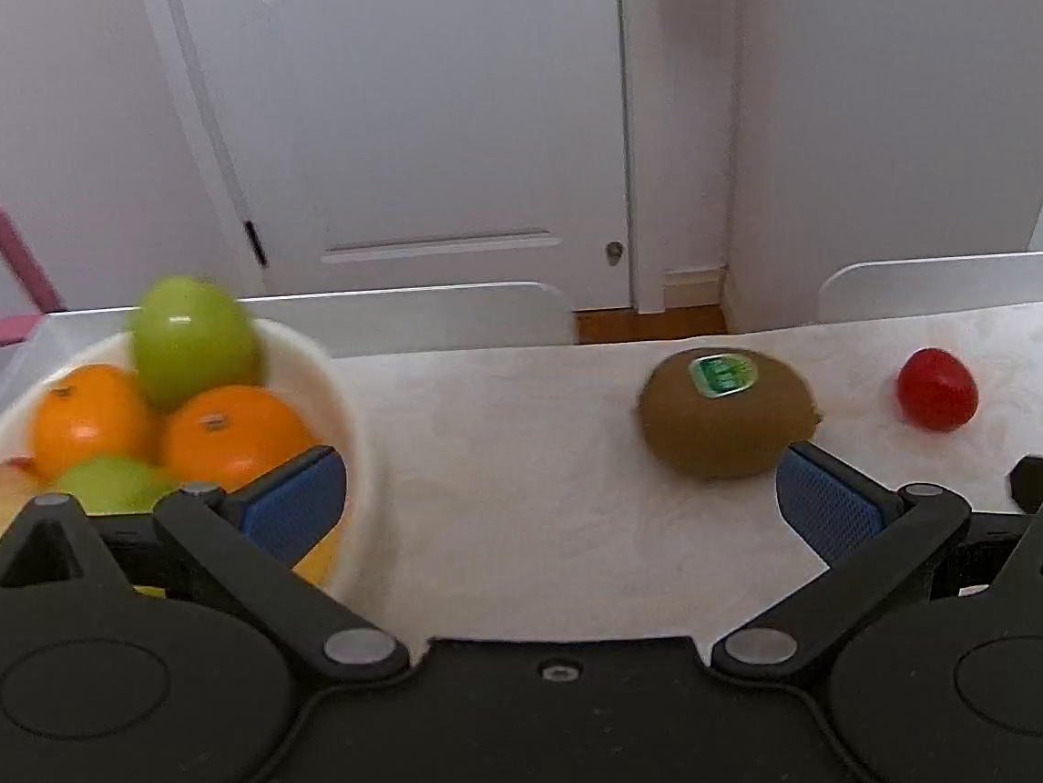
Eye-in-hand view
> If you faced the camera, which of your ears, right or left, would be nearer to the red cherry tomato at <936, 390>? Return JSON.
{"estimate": "left"}
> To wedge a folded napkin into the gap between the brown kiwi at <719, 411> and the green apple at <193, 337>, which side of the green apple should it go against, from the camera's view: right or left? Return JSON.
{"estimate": "right"}
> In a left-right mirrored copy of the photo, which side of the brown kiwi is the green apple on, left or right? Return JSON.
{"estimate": "right"}
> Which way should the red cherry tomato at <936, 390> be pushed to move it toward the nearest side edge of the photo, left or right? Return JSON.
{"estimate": "right"}
